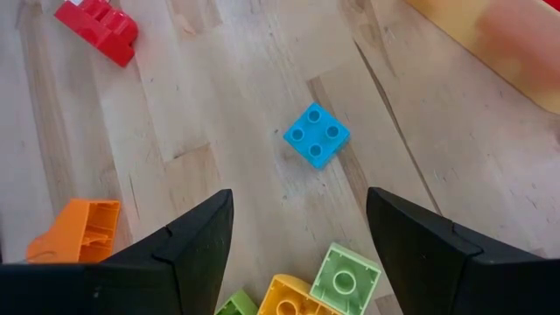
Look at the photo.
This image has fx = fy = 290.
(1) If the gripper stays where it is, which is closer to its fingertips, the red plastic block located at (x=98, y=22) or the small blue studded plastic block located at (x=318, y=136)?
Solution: The small blue studded plastic block
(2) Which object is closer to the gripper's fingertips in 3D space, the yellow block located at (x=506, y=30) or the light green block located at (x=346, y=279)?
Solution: The light green block
